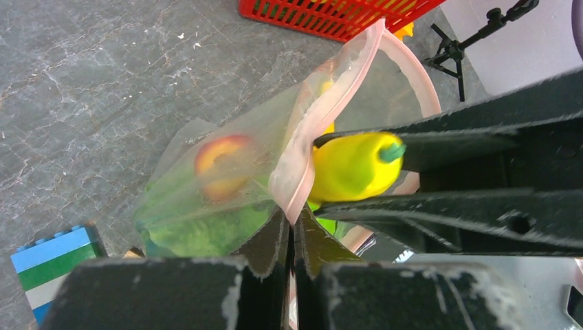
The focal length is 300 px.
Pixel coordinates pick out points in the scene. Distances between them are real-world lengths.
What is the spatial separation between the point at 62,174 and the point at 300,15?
396mm

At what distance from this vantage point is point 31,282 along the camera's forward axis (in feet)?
0.950

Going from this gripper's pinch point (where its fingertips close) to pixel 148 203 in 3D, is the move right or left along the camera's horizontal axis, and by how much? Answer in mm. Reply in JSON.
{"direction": "left", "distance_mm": 177}

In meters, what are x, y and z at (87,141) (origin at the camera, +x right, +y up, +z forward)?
(-0.253, 0.029, 0.358)

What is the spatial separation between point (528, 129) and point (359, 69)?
80 mm

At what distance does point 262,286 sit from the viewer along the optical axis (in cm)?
4.4

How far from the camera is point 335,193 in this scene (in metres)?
0.128

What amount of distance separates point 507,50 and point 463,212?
0.736m

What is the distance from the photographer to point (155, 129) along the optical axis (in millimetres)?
391

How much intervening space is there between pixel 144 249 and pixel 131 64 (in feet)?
0.797

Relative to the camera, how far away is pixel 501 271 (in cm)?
59.9

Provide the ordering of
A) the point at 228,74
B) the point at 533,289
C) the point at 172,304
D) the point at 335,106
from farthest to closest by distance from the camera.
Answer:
the point at 533,289 → the point at 228,74 → the point at 335,106 → the point at 172,304

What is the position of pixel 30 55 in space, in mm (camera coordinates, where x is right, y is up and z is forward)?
(-317, 132, 352)

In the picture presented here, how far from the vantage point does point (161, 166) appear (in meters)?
0.383

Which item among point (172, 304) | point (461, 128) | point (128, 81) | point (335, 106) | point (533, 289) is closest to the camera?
point (172, 304)

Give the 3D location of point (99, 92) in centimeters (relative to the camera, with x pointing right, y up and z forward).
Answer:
(-25.0, 9.3, 37.3)

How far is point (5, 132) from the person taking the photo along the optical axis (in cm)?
32.9

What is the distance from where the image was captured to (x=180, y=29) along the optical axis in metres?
0.431

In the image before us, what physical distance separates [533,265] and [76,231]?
2.749 feet

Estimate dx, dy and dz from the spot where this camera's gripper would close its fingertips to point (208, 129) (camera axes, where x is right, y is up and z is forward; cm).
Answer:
(-12.2, 7.0, 27.0)

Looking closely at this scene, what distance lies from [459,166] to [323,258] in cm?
11.8

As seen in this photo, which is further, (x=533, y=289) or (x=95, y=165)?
(x=533, y=289)

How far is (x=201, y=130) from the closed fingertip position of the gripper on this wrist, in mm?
303

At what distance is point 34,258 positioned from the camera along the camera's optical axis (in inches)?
11.57

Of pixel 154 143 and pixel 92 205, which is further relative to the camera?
pixel 154 143

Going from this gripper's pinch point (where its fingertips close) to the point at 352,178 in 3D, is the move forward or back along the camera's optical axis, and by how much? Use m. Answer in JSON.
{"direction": "back", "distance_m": 0.029}
